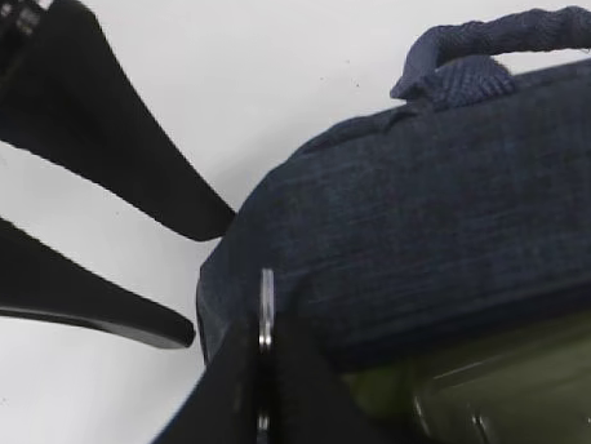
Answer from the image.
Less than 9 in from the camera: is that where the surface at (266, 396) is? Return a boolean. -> true
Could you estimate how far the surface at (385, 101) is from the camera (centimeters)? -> 41.5 cm
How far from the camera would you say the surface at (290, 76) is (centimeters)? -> 42.9 cm
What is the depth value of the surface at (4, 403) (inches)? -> 12.2 in
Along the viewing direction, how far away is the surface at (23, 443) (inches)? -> 11.8 in
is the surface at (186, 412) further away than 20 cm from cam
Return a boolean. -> false
